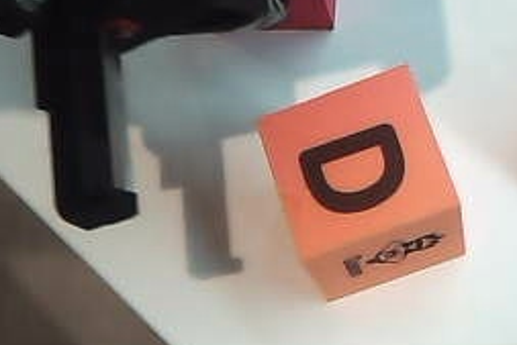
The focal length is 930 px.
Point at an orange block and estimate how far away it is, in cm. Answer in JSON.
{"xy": [368, 194], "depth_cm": 27.8}
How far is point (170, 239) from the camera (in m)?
0.34
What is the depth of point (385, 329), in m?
0.32
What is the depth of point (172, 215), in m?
0.34
